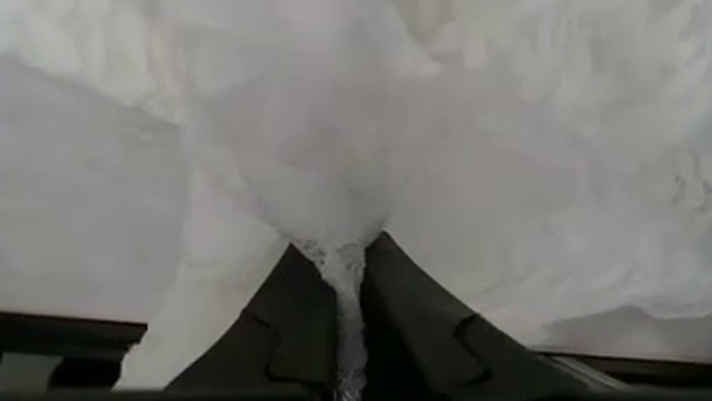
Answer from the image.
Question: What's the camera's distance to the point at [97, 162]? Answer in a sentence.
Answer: The point at [97, 162] is at a depth of 250 mm.

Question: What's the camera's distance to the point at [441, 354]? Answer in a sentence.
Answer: Looking through the camera, the point at [441, 354] is about 67 mm away.

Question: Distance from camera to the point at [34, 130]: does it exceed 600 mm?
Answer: No

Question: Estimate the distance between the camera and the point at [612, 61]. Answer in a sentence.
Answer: From the viewpoint of this photo, the point at [612, 61] is 243 mm away.

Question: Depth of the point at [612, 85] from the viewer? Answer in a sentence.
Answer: The point at [612, 85] has a depth from the camera of 246 mm.

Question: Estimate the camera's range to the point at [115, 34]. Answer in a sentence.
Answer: The image puts the point at [115, 34] at a depth of 228 mm.

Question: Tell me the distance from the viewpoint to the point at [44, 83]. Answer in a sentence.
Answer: The point at [44, 83] sits 235 mm from the camera.

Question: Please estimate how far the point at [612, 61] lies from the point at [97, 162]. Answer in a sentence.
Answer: The real-world distance between the point at [612, 61] and the point at [97, 162] is approximately 202 mm.

